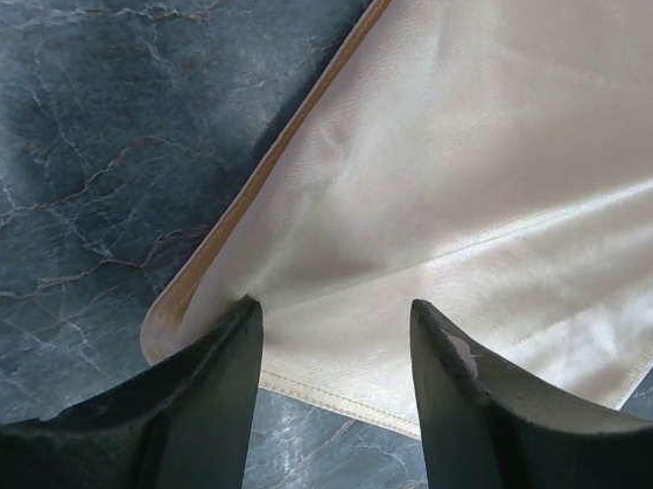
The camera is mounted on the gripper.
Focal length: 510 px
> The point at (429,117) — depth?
approx. 14.8 centimeters
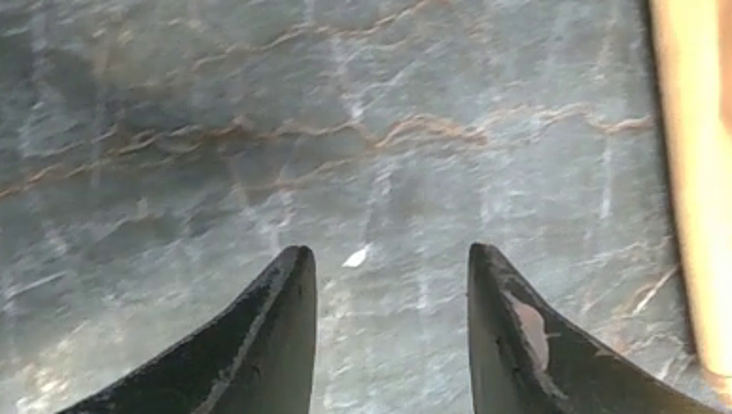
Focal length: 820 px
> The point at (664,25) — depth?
approx. 20.6 centimeters
